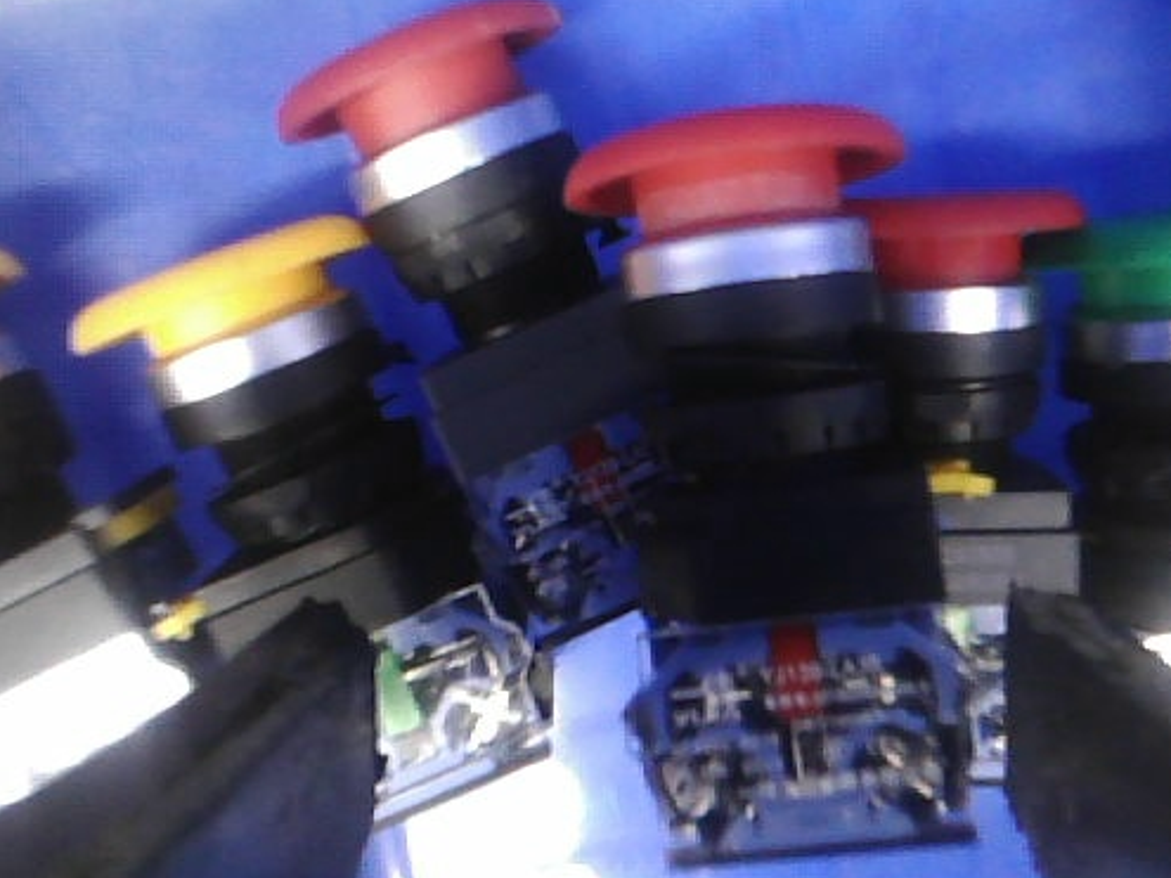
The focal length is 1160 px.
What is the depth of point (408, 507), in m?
0.150
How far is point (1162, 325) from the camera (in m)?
0.147
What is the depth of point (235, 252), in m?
0.137
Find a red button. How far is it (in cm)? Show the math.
Position in the image: (767, 162)
Opposite edges: (565, 192), (902, 143)
Apparent size = √((902 − 565)² + (192 − 143)²) = 341 px
Real size ≈ 3.7 cm
Depth = focal length × real size ÷ apparent size = 1160 × 3.7 ÷ 341 = 12.6 cm
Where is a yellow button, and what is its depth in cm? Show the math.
Position in the image: (228, 292)
Opposite edges: (72, 346), (364, 244)
Apparent size = √((364 − 72)² + (346 − 244)²) = 309 px
Real size ≈ 3.6 cm
Depth = focal length × real size ÷ apparent size = 1160 × 3.6 ÷ 309 = 13.5 cm
